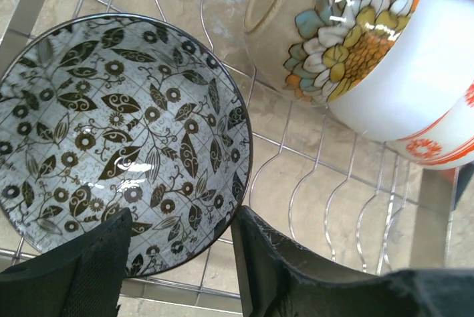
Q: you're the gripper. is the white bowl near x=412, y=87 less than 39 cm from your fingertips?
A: yes
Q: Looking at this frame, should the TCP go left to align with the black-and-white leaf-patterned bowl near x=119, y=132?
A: yes
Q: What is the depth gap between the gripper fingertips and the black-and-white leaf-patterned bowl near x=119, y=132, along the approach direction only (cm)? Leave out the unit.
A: 4.1
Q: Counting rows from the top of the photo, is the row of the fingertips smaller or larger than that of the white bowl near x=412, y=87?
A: larger
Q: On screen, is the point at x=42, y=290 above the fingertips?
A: no
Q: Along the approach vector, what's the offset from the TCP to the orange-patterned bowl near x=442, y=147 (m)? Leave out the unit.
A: 0.076
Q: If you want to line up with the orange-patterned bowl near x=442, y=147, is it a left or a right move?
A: right
